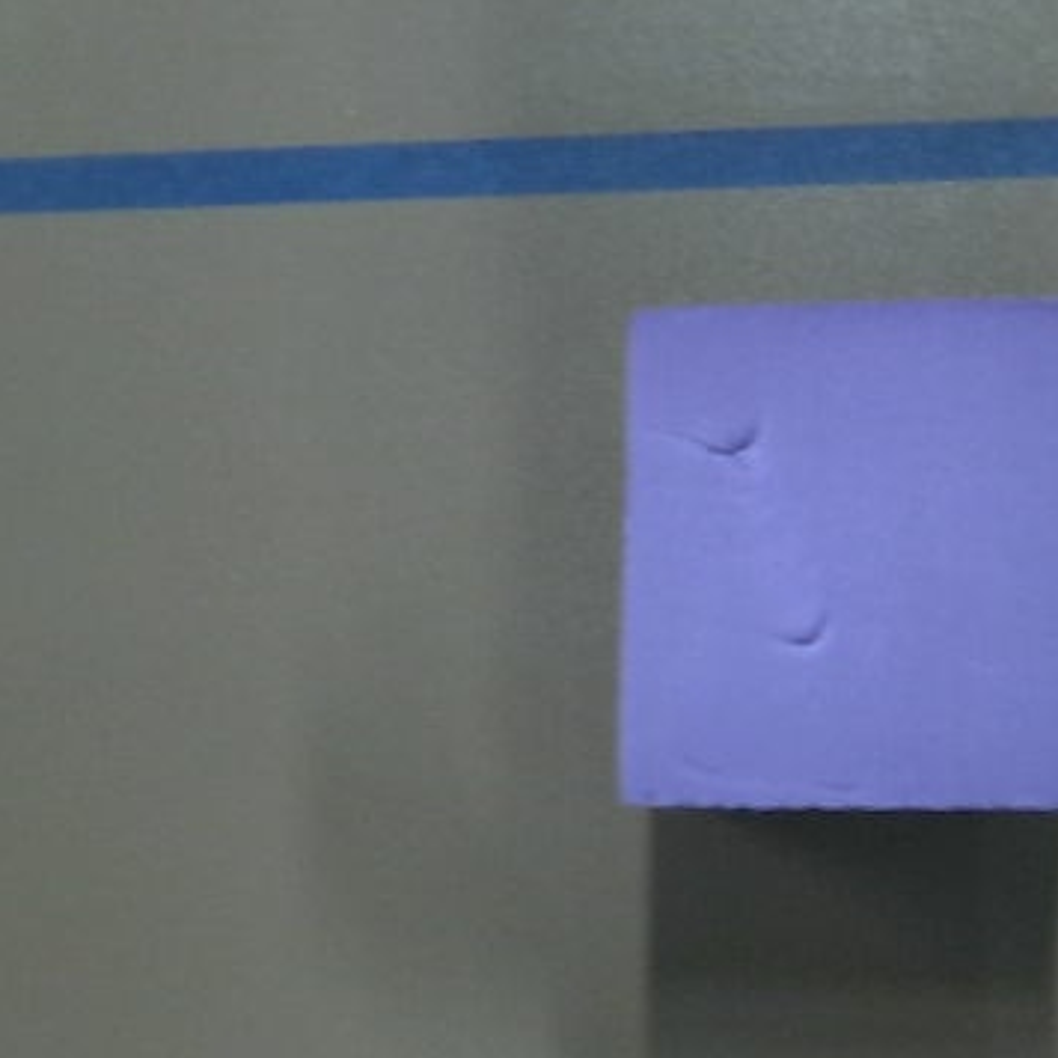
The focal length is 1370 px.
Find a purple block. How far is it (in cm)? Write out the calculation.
Pixel: (890, 581)
Endpoints: (888, 304), (888, 806)
Size in pixels = 806 - 304 = 502 px
Physical size ~ 6.0 cm
Depth = focal length * physical size / size in pixels = 1370 * 6.0 / 502 = 16.4 cm
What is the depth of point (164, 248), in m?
0.238
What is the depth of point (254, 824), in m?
0.226
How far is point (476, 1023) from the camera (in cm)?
21.9
